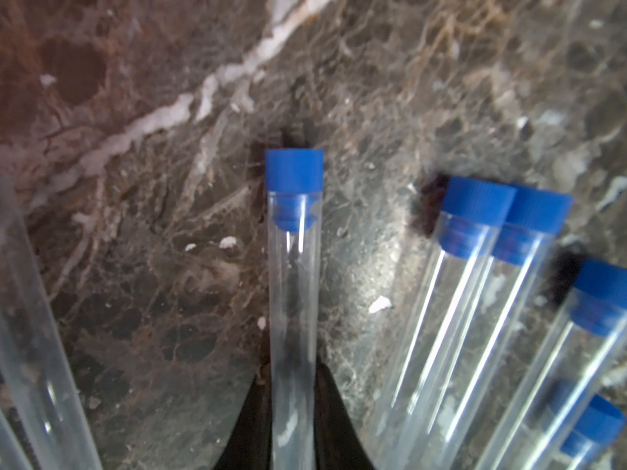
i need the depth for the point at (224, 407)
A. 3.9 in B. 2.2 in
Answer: A.
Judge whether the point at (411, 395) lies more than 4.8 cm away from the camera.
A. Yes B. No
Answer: A.
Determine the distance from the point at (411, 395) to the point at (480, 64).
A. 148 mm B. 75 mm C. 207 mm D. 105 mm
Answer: D.
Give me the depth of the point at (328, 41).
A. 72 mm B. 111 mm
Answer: A.
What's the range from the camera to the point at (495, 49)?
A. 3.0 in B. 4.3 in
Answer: A.
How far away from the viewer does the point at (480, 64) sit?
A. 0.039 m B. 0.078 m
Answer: B.
